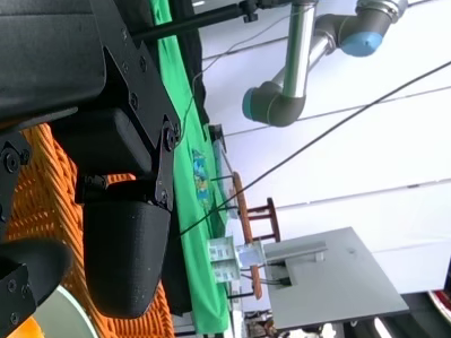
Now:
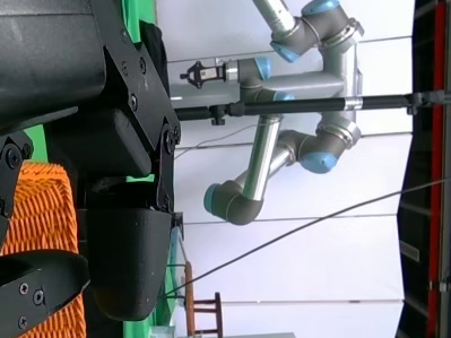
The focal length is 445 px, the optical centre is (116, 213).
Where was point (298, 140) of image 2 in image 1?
[337, 24]
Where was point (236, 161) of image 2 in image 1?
[271, 59]
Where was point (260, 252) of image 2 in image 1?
[307, 151]
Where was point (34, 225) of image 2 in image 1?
hidden
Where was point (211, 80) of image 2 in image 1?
out of view
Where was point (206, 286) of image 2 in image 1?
[257, 193]
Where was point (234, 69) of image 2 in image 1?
out of view
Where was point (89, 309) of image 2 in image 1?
hidden
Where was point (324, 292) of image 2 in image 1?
[380, 181]
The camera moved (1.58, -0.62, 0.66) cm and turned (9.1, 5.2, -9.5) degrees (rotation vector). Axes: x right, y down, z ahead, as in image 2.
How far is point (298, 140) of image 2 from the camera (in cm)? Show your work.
Same point in image 1: (337, 24)
Lens distortion: small
With the camera's turn undone = (337, 24) rotated by (-9.1, -5.2, 9.5) degrees = (300, 140)
Disparity in x = 300 − 298 = 2 px, too small to triangulate
Depth by eye ≈ 156.0 cm
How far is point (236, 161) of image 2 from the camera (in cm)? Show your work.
Same point in image 1: (271, 59)
Lens distortion: small
With the camera's turn undone = (271, 59) rotated by (-9.1, -5.2, 9.5) degrees = (238, 160)
Disparity in x = 238 − 236 = 2 px, too small to triangulate
Depth by eye ≈ 181.2 cm
